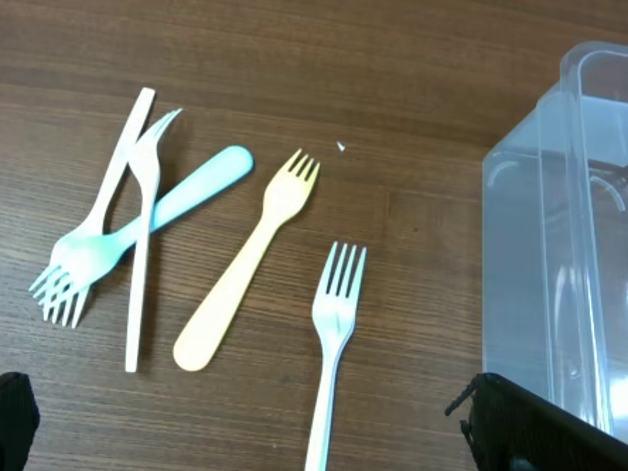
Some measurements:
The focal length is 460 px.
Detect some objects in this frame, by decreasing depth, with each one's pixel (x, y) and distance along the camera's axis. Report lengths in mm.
1. yellow fork: [287, 193]; 299 mm
2. white plastic fork: [143, 161]; 291 mm
3. light blue fork: [85, 260]; 259 mm

